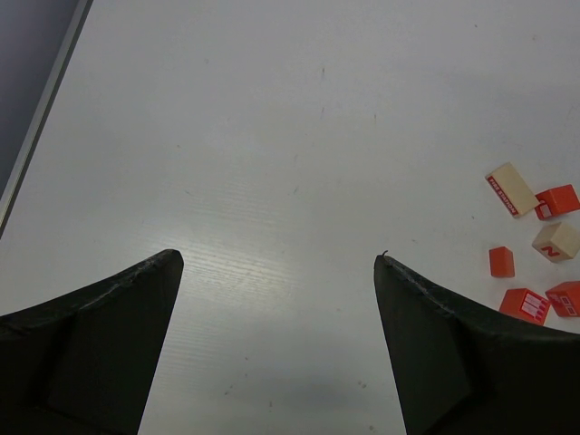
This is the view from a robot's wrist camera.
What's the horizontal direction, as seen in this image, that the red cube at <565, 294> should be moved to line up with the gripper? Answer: left
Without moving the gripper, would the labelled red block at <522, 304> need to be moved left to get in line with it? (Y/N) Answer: Y
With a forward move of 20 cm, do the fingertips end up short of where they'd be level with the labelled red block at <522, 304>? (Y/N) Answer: N
